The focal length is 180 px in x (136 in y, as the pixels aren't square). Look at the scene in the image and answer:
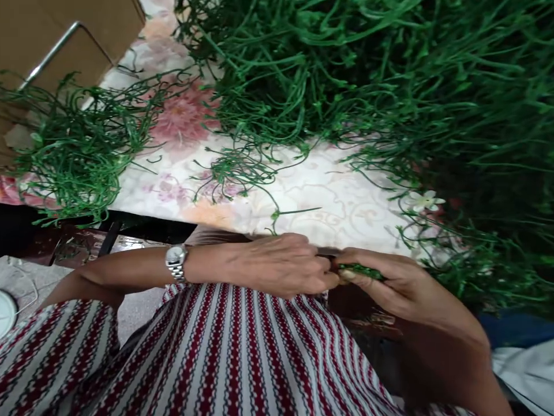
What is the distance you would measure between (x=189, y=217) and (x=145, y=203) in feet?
0.222

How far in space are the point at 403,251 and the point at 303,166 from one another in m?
0.184

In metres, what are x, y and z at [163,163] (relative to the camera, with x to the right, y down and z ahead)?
(-0.159, -0.084, 0.226)

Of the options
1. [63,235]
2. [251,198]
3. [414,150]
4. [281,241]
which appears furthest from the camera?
[63,235]

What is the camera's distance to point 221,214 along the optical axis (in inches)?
9.23

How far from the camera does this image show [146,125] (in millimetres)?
206

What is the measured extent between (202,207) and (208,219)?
2.3 centimetres

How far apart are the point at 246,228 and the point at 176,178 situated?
13.4 cm

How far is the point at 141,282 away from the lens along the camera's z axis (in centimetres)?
17.0

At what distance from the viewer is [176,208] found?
224mm

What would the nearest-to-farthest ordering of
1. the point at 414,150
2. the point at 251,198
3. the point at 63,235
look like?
the point at 251,198, the point at 414,150, the point at 63,235

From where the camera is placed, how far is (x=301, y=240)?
202 millimetres

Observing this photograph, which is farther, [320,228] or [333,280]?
[320,228]

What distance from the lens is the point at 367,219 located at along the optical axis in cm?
27.1

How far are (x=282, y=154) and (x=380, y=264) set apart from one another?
19.5 centimetres

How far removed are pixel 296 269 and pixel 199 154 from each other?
0.727 feet

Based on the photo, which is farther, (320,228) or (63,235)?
(63,235)

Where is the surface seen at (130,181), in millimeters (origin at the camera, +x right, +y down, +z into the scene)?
(-203, -51, 212)

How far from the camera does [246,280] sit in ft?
0.557

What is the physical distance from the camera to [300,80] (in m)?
0.158

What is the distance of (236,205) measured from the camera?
0.785ft

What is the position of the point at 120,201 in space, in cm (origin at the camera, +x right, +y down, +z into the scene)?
(-21.4, -1.1, 20.7)

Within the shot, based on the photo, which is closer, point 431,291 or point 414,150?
point 431,291
